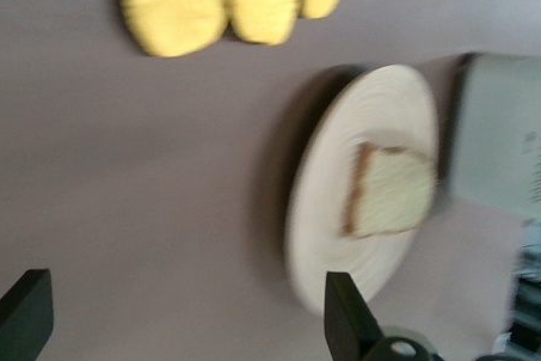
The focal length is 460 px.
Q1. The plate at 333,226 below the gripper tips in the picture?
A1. no

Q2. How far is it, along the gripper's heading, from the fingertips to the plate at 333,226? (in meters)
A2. roughly 0.370 meters

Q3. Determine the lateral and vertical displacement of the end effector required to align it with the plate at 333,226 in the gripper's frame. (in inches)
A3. right: 5.7 inches, down: 3.6 inches

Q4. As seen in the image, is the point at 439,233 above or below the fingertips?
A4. above

